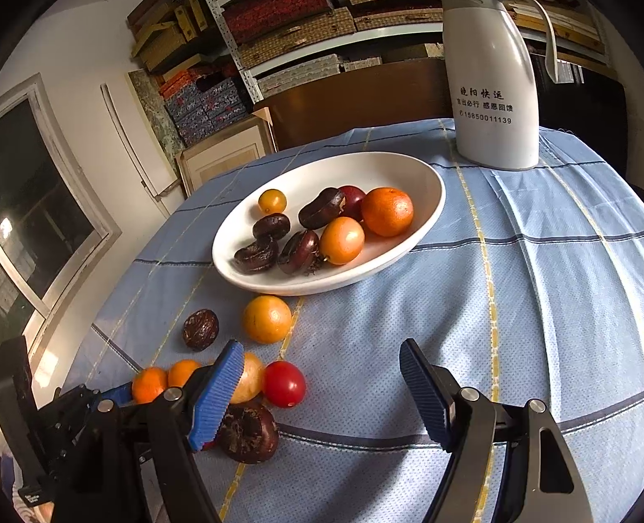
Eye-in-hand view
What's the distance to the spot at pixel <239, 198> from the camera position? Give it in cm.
approx. 46.0 cm
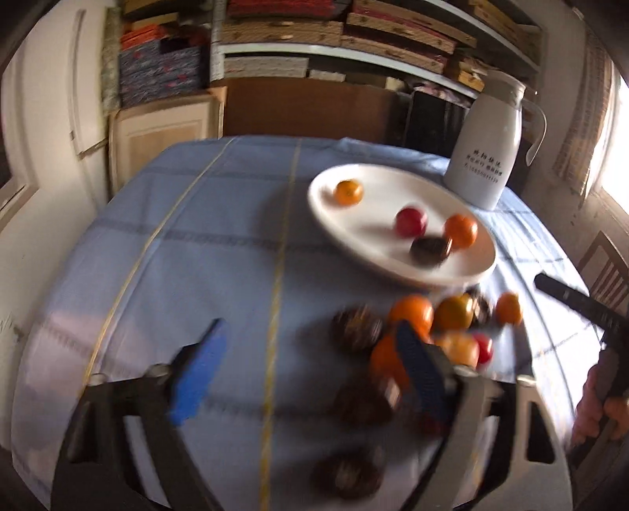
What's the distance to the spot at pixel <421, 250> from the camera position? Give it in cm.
approx. 22.7 cm
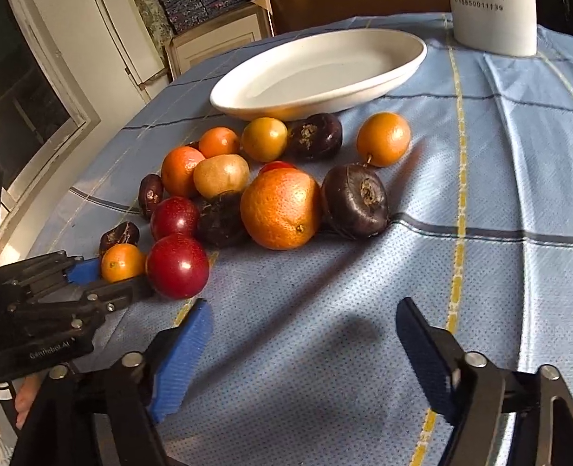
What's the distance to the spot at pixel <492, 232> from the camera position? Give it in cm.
approx. 13.0 cm
